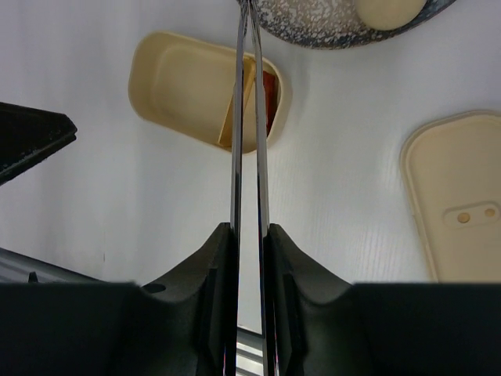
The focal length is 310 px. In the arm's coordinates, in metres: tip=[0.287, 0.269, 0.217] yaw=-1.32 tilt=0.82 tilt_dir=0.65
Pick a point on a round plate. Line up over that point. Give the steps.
Round plate: at (313, 27)
Where the gripper would land: (325, 186)
Offset right in the picture ~ -0.011 m
Offset up in the picture ~ 0.161 m
Picture right, in the arm's axes = (cos(yaw), sin(yaw)) = (cos(-1.32), sin(-1.32)) = (0.248, -0.969)
Picture up, in the arm's axes = (-sin(yaw), cos(yaw)) = (0.969, 0.248)
Move = offset right * picture right + offset up * picture up = -0.011 * (0.248, -0.969) + 0.161 * (0.969, 0.248) = (0.153, 0.051) m
Target = tip + move = (0.287, 0.269) + (0.153, 0.051) = (0.440, 0.320) m
Distance to move = sqrt(0.153**2 + 0.051**2) = 0.161 m
Already lined up (within 0.02 m)? 0.161 >= 0.02, so no
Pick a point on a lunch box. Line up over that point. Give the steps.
Lunch box: at (179, 87)
Where the gripper would land: (325, 186)
Offset right in the picture ~ -0.179 m
Offset up in the picture ~ 0.119 m
Picture right, in the arm's axes = (cos(yaw), sin(yaw)) = (cos(-1.32), sin(-1.32)) = (0.248, -0.969)
Picture up, in the arm's axes = (-sin(yaw), cos(yaw)) = (0.969, 0.248)
Move = offset right * picture right + offset up * picture up = -0.179 * (0.248, -0.969) + 0.119 * (0.969, 0.248) = (0.071, 0.203) m
Target = tip + move = (0.287, 0.269) + (0.071, 0.203) = (0.358, 0.472) m
Distance to move = sqrt(0.071**2 + 0.203**2) = 0.215 m
Already lined up (within 0.02 m)? 0.215 >= 0.02, so no
